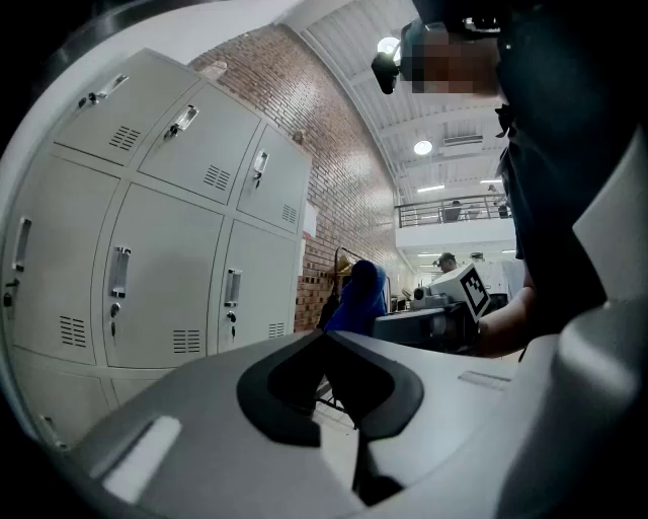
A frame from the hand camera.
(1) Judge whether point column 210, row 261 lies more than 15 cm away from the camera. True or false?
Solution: True
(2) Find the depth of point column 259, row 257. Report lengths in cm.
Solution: 47.6 cm
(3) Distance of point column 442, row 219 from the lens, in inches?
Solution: 153.6 in
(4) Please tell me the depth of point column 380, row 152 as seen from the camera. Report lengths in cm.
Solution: 400.2 cm
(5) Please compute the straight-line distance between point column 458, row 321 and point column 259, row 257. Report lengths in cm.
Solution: 50.4 cm
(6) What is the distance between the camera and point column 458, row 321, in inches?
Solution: 5.4 in
